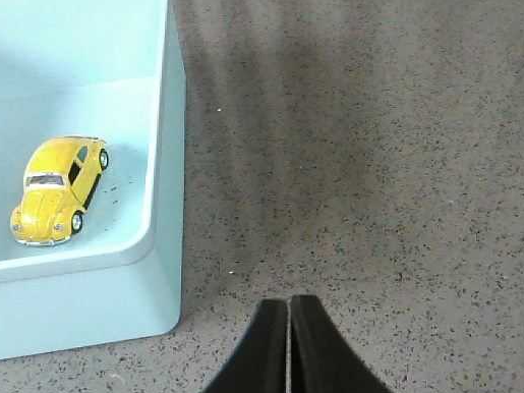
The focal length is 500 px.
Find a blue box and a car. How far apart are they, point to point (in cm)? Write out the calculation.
Blue box: pixel (81, 59), depth ≈ 49.3 cm
Car: pixel (63, 171), depth ≈ 37.7 cm
Difference in the image plane ≈ 12.3 cm
Depth difference = 49.3 - 37.7 = 11.6 cm
Straight-line distance = √(difference in the image plane² + depth difference²) = √(12.3² + 11.6²) = 16.9 cm
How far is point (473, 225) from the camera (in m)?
0.362
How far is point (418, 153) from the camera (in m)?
0.415
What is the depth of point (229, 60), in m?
0.528
